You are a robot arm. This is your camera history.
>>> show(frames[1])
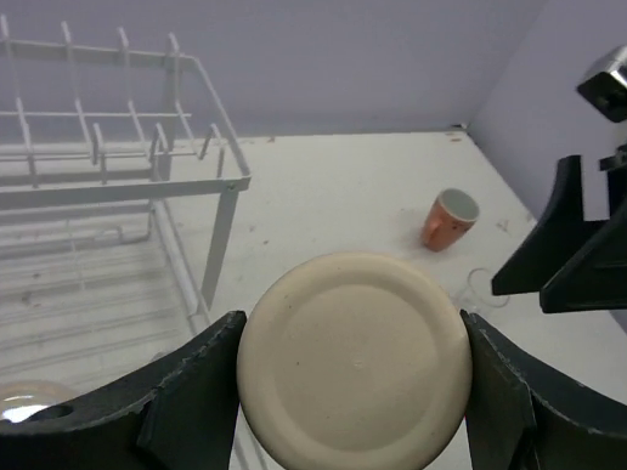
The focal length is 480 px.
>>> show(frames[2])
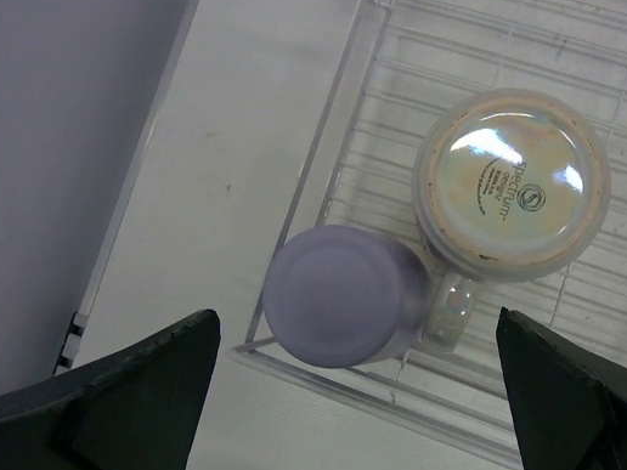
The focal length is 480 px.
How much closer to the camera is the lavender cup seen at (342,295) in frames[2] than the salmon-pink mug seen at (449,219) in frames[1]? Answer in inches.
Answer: 18.5 inches
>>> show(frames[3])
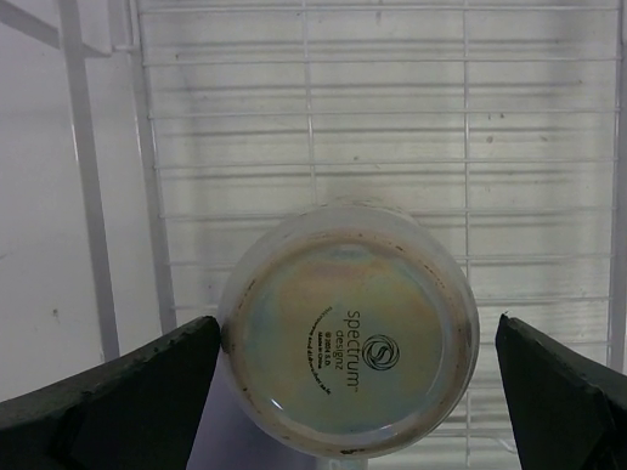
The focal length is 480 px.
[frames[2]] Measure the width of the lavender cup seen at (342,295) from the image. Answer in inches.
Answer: 3.2 inches
